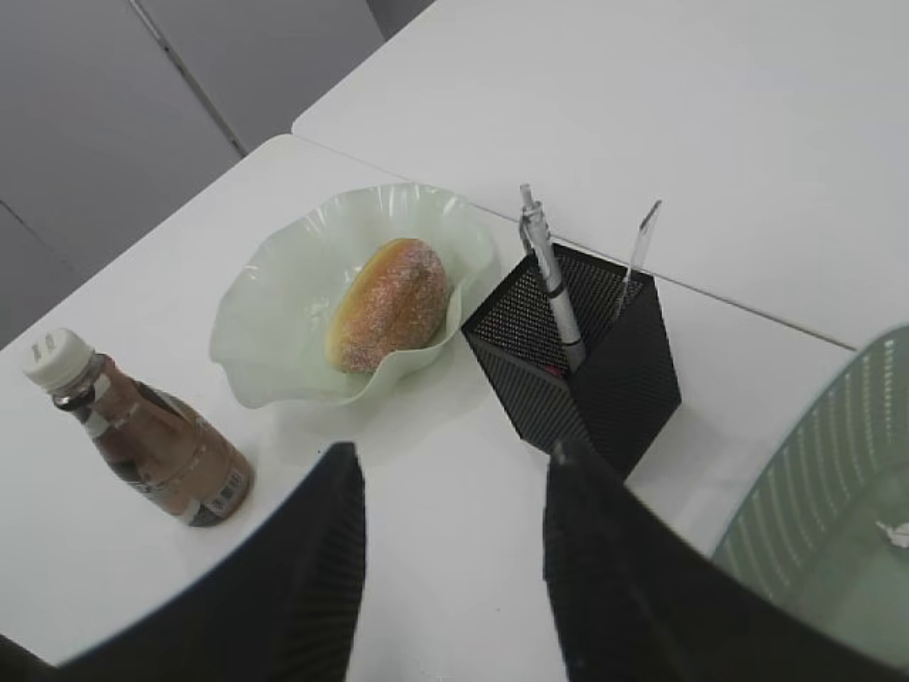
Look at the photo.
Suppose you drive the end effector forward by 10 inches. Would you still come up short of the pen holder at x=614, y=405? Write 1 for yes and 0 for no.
0
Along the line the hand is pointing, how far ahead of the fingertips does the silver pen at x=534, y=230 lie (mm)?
About 247 millimetres, forward only.
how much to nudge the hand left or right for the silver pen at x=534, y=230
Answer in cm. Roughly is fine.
Should be 5 centimetres to the right.
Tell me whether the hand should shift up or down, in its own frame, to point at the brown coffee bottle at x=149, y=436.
Move the gripper down.
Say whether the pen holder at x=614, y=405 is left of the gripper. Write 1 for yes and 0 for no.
0
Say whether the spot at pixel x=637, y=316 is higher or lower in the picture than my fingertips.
The spot at pixel x=637, y=316 is higher in the picture.
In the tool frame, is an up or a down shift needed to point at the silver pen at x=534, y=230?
In the end effector's frame, the vertical direction toward the silver pen at x=534, y=230 is down.
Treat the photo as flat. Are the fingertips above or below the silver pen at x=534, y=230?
The fingertips appear below the silver pen at x=534, y=230 in the photo.
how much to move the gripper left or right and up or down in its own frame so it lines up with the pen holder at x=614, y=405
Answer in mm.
It's 85 millimetres to the right and 113 millimetres down.
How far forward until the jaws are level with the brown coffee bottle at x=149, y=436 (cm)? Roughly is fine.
25 centimetres from the fingertips.
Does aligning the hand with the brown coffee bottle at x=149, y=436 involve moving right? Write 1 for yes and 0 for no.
0
